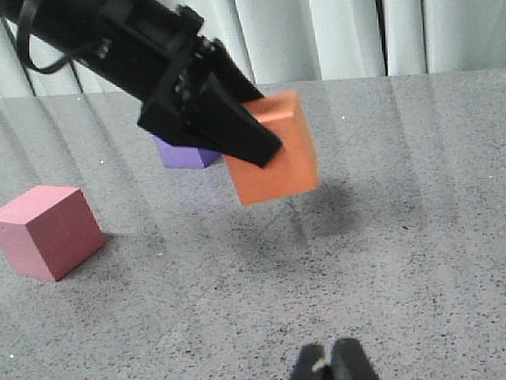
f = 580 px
**Considering only the purple cube seen at (176,156) and the orange block seen at (291,174), is the purple cube seen at (176,156) in the foreground or the background? Answer in JSON.**
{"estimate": "the background"}

**After a quarter turn clockwise of the image, which of the purple cube seen at (176,156) or the pink-red cube seen at (46,232) lies closer to the right edge? Answer in JSON.**
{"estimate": "the purple cube"}

**If this picture were rotated 180 degrees, would the purple cube seen at (176,156) end up to the right or left of the pink-red cube seen at (46,232)? Answer in JSON.**
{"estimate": "left"}

**If the camera may only move in a straight line, which of the purple cube seen at (176,156) or the orange block seen at (291,174) is the longer trip to bump? Answer in JSON.**
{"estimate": "the purple cube"}

**If columns are counted from the image's left edge, is the purple cube seen at (176,156)'s column number minus the pink-red cube seen at (46,232)'s positive or negative? Answer in JSON.**
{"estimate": "positive"}

